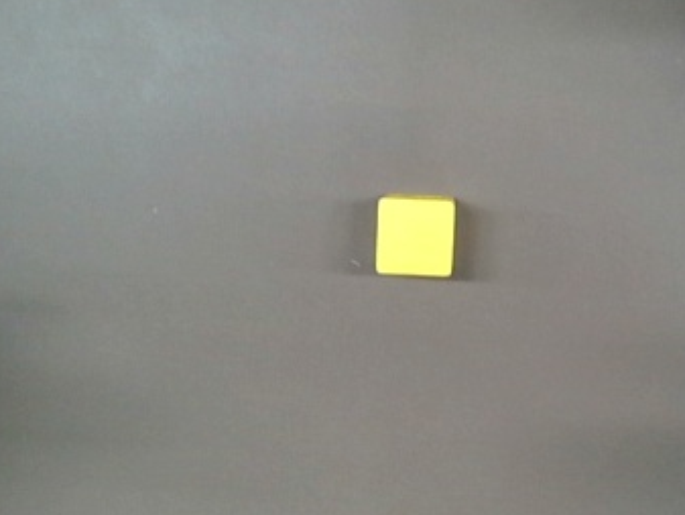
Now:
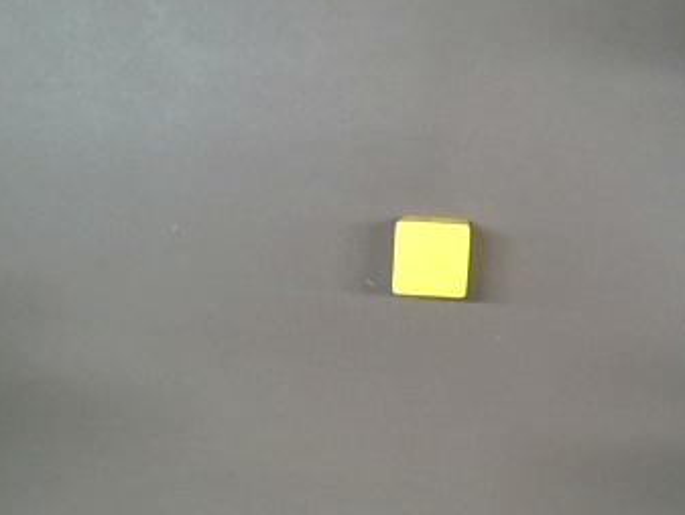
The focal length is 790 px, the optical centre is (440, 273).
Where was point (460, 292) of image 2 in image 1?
[446, 270]
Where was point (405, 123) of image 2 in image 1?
[388, 98]
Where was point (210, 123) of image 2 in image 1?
[188, 101]
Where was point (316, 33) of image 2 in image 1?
[294, 7]
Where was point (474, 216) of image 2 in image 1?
[459, 193]
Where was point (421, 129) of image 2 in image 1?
[405, 104]
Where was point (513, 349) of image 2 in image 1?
[502, 328]
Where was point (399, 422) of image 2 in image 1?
[387, 405]
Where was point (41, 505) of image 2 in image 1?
[25, 495]
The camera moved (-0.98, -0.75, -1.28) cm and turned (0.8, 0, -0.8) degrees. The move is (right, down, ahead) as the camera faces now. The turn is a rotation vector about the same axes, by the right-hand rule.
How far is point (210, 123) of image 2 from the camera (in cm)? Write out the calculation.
In image 1: (188, 101)
Lens distortion: small
Corrected for the turn = (188, 101) rotated by (-0.8, 0, 0.8) degrees = (191, 109)
Shift in x = 191 - 210 = -19 px
Pixels from centre = 191 - 440 = -249 px
Depth = (focal length * move right - pixels from centre * move ahead) / shift = (790 * (-0.98) - (-249) * (-1.28)) / (-19) = (-774.2 - 318.72) / (-19) = -1092.92 / (-19) = 57.5 cm
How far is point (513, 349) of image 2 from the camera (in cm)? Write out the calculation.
In image 1: (502, 328)
Lens distortion: small
Corrected for the turn = (502, 328) rotated by (-0.8, 0, 0.8) degrees = (501, 340)
Shift in x = 501 - 513 = -12 px
Pixels from centre = 501 - 440 = 61 px
Depth = (focal length * move right - pixels from centre * move ahead) / shift = (790 * (-0.98) - 61 * (-1.28)) / (-12) = (-774.2 - (-78.08)) / (-12) = -696.12 / (-12) = 58.0 cm
